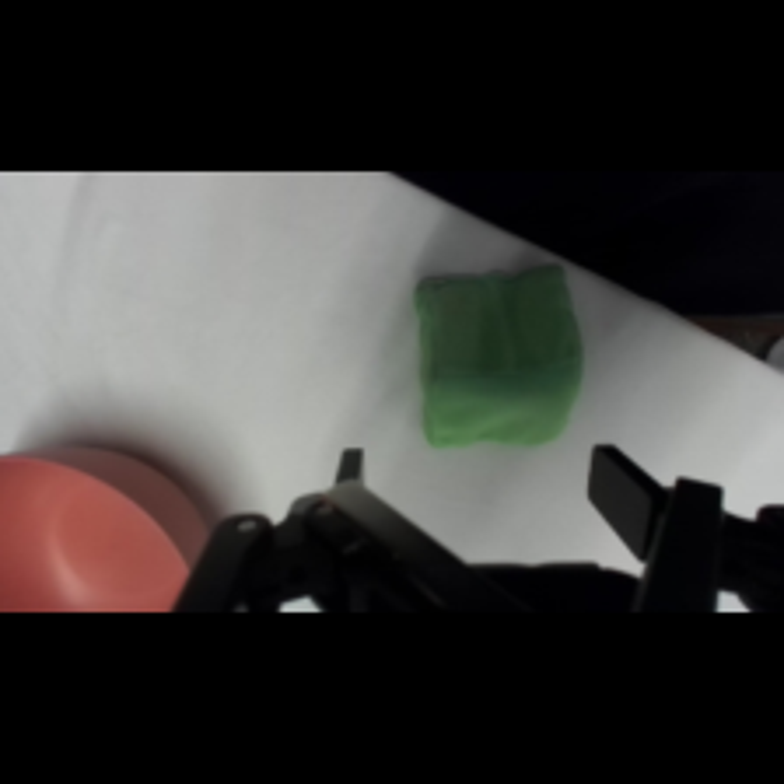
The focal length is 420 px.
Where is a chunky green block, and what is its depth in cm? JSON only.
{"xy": [502, 355], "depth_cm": 20.5}
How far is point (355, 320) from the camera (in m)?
0.244
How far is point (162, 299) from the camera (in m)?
0.247
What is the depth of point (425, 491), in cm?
26.7
